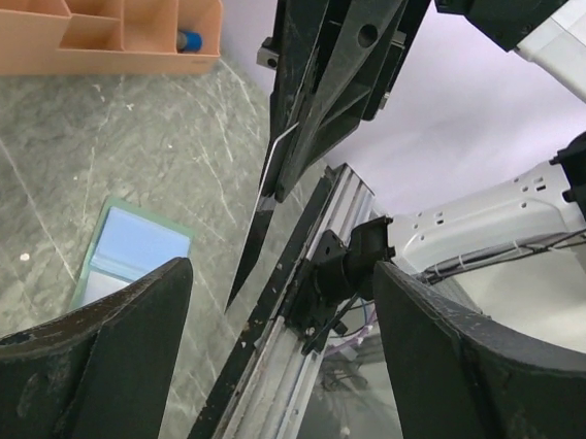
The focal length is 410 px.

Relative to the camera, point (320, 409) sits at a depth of 0.530 m.
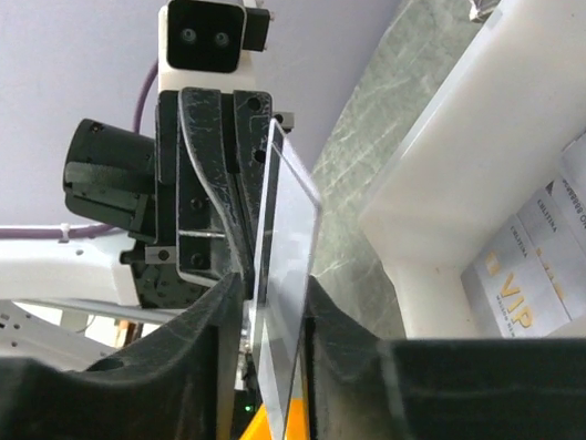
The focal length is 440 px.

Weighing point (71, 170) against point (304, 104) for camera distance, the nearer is point (71, 170).
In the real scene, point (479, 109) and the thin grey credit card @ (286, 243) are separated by 0.105 m, point to point.
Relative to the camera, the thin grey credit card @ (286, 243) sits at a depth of 0.120 m.
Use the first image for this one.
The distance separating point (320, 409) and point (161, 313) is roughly 0.482 m.
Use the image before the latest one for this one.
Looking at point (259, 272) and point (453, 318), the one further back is point (259, 272).
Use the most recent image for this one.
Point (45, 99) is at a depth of 0.547 m.
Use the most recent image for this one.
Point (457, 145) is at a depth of 0.186 m.
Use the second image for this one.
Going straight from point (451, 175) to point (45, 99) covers 0.537 m.
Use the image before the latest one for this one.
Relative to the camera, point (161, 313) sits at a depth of 0.110 m.
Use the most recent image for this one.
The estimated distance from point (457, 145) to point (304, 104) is 0.390 m.
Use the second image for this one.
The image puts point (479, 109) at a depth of 0.173 m.
